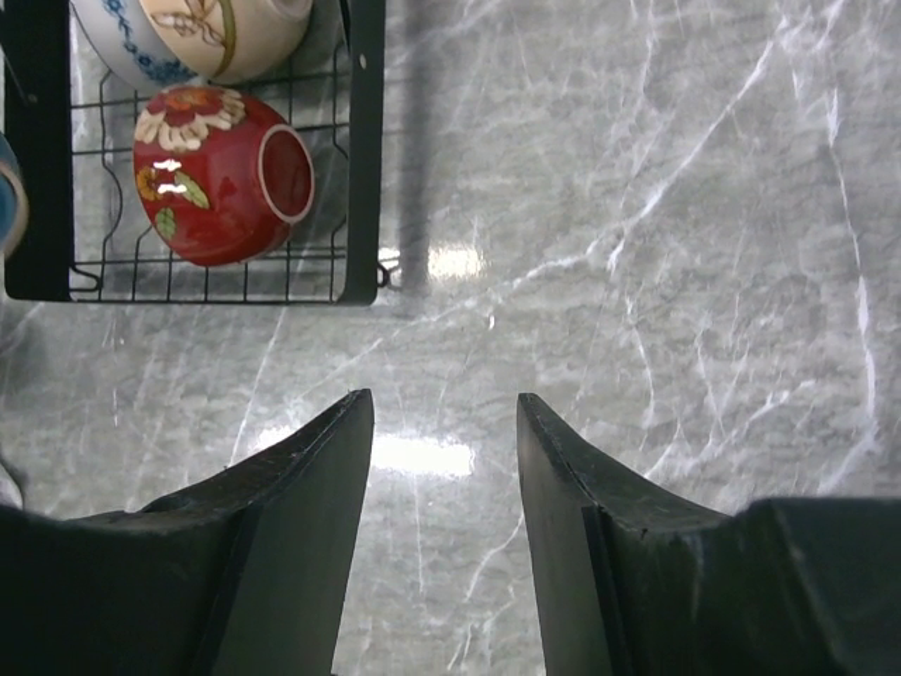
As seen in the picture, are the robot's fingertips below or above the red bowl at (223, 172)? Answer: below
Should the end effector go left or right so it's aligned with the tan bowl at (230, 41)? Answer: left
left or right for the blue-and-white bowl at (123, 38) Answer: left
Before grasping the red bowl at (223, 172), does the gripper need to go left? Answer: yes
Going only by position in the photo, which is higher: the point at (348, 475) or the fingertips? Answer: the fingertips
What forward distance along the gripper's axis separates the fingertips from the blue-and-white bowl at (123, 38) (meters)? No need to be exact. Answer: 0.28 m
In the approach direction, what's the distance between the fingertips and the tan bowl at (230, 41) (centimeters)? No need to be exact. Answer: 27 cm
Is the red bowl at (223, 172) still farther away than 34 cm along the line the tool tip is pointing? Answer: no
